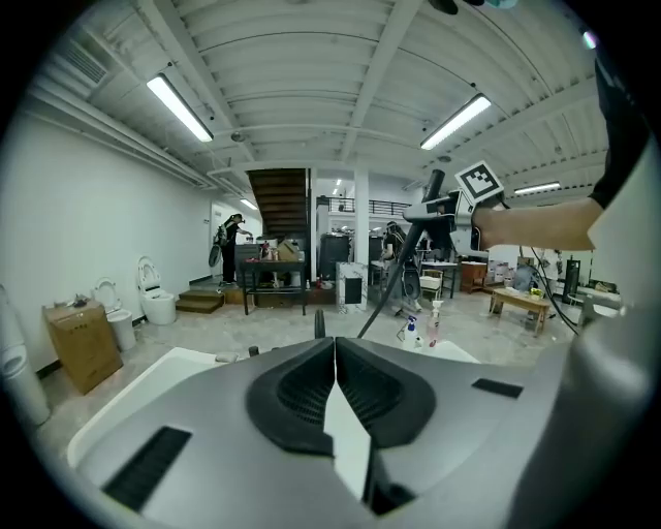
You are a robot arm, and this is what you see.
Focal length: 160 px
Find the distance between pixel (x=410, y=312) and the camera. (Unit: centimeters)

~236.6 centimeters

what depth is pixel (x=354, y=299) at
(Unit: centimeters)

~242.3 centimeters

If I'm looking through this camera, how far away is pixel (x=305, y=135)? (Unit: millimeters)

~2059 millimeters

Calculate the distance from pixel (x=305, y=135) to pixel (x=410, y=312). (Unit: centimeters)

~336.1 centimeters

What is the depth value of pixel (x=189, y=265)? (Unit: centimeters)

~270.5 centimeters

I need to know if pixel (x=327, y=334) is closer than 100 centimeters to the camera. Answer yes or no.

No

